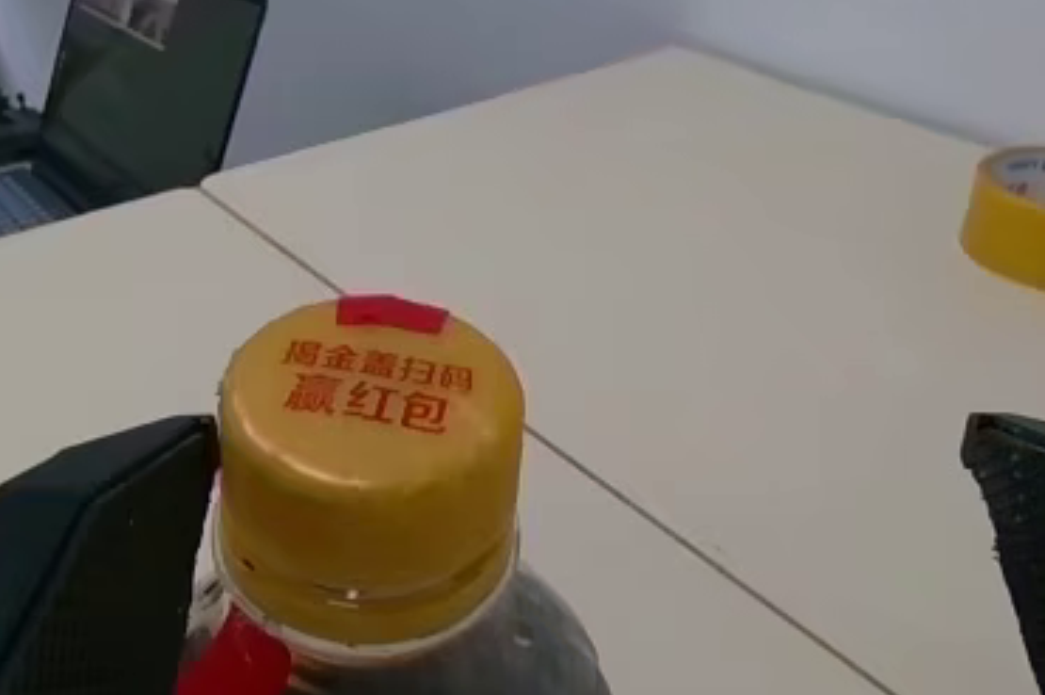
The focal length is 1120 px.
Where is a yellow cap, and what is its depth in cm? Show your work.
Pixel: (371, 413)
Endpoints: (366, 643), (373, 298)
Apparent span = sqrt((373 - 366)**2 + (643 - 298)**2) = 345 px
Actual span ~ 3.0 cm
Depth = focal length * actual span / apparent span = 1120 * 3.0 / 345 = 9.7 cm
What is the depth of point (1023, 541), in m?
0.094
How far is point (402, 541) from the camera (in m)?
0.093
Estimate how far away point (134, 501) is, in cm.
8.0
